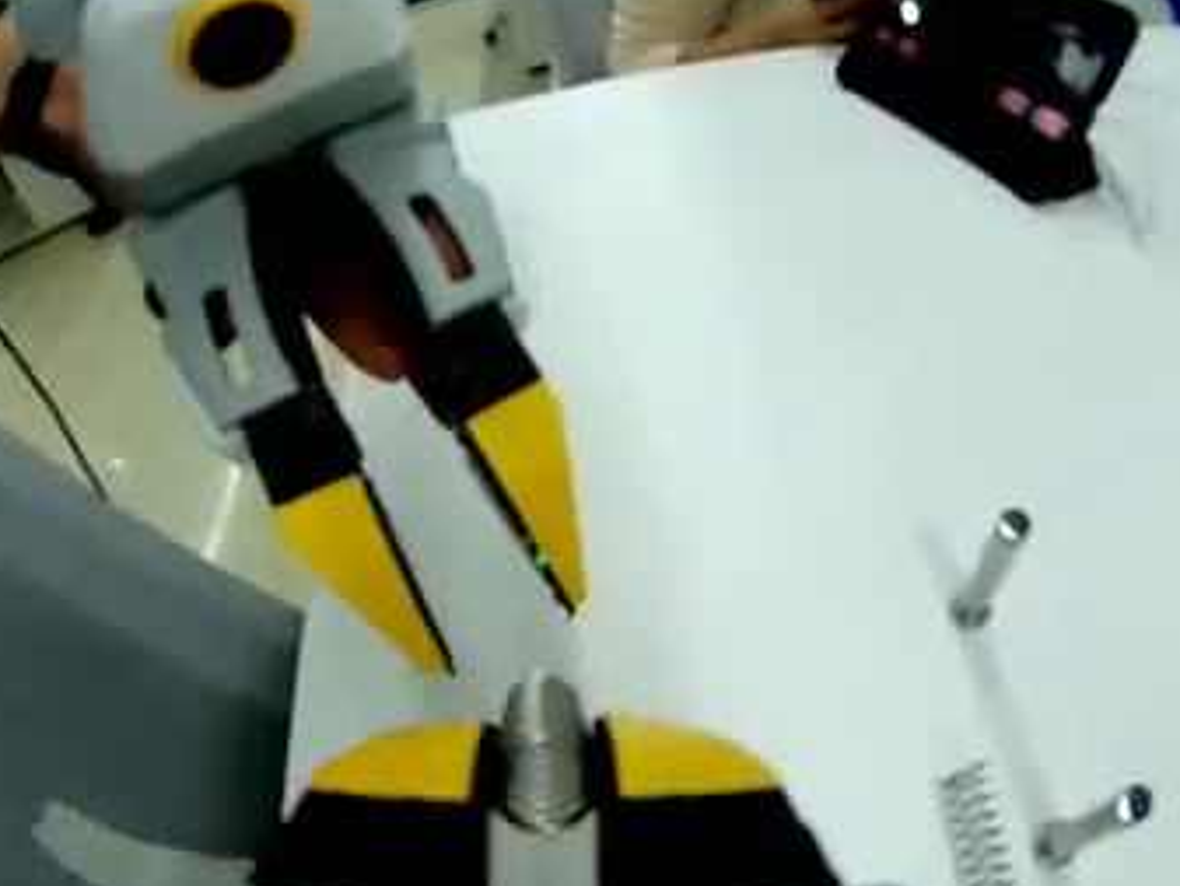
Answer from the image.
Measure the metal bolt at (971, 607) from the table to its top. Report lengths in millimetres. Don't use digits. Fifty-eight millimetres
